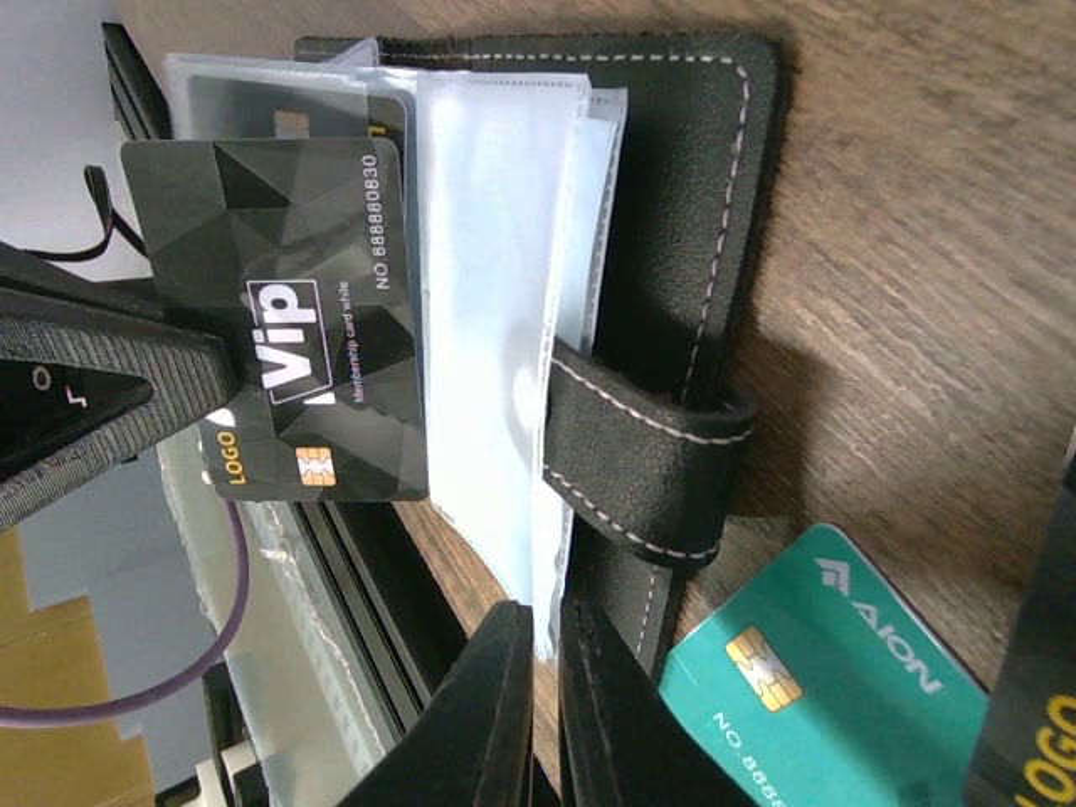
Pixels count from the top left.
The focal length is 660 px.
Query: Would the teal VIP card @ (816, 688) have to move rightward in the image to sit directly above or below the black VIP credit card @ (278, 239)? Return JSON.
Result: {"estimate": "no"}
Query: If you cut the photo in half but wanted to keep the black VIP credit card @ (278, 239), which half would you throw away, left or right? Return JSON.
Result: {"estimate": "right"}
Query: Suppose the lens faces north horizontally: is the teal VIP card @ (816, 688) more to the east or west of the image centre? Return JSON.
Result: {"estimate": "east"}
